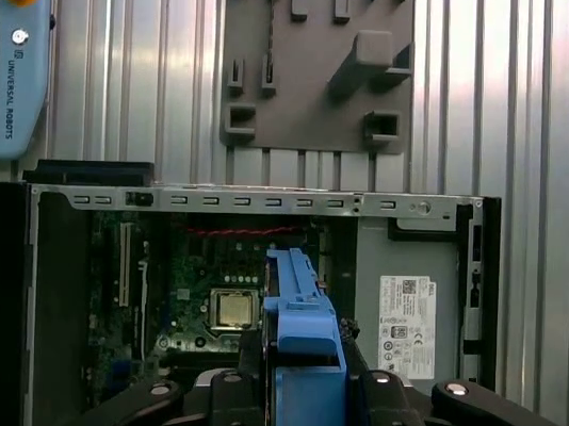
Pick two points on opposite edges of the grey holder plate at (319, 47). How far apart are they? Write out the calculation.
True size ~ 19.9 cm
Edges: (224, 47), (413, 53)
Apparent size = sqrt((413 - 224)**2 + (53 - 47)**2) = 189 px
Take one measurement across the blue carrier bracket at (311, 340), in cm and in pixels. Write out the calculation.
True size ~ 2.0 cm
Edges: (277, 343), (340, 338)
Apparent size = sqrt((340 - 277)**2 + (343 - 338)**2) = 63 px
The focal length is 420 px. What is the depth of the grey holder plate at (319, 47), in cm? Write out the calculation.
Distance from the camera = focal length * true size / apparent size = 420 * 19.9 / 189 = 44.2 cm
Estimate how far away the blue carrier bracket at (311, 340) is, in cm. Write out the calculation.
Distance from the camera = focal length * true size / apparent size = 420 * 2.0 / 63 = 13.3 cm
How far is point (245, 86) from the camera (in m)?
0.459
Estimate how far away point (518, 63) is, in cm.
47.8
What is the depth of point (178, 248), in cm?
45.0
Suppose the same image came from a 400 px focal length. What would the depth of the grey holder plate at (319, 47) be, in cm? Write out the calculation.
Distance from the camera = focal length * true size / apparent size = 400 * 19.9 / 189 = 42.1 cm
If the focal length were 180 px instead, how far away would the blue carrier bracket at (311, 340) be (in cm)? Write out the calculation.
Distance from the camera = focal length * true size / apparent size = 180 * 2.0 / 63 = 5.7 cm
